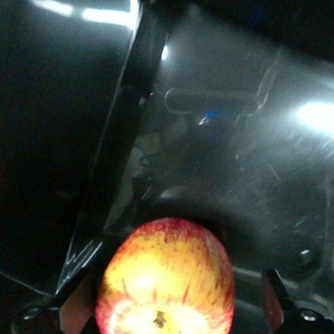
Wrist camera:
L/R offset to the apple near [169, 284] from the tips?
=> 0.2 centimeters to the left
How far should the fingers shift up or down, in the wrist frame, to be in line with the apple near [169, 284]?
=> 1.6 centimeters up
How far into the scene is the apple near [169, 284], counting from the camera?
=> roughly 13.0 centimeters
